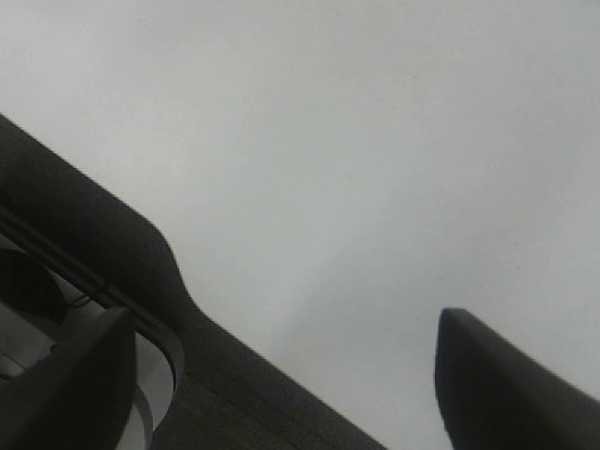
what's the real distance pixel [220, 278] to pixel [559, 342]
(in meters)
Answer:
0.203 meters
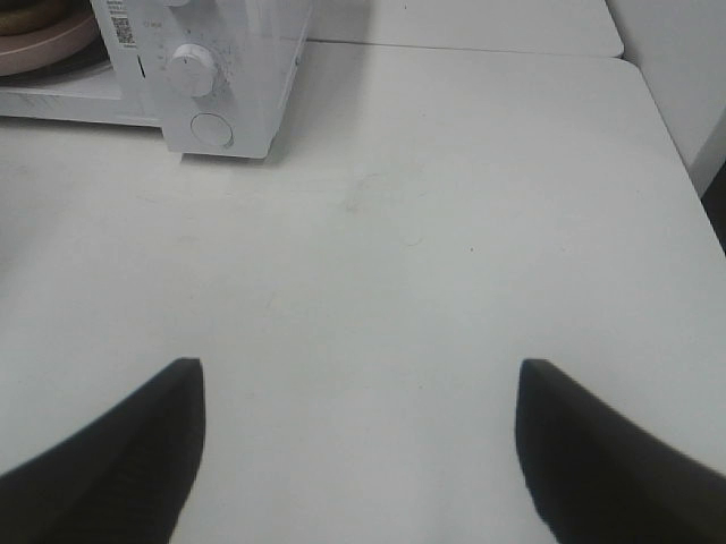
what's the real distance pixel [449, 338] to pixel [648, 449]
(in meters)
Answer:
0.333 meters
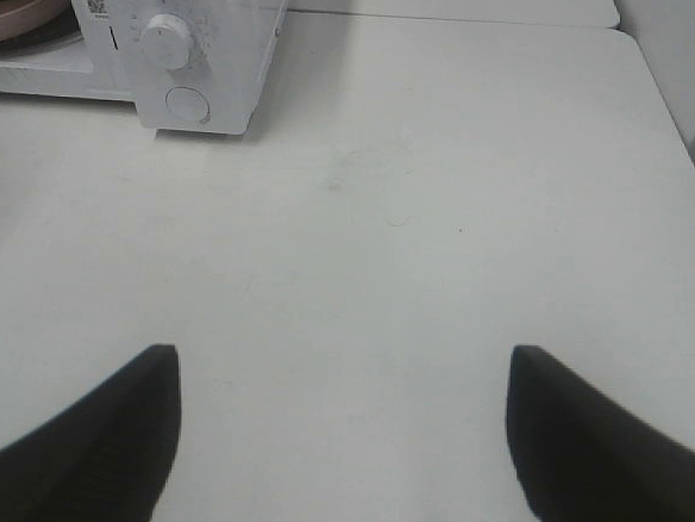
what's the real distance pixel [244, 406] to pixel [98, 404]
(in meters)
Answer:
0.295 meters
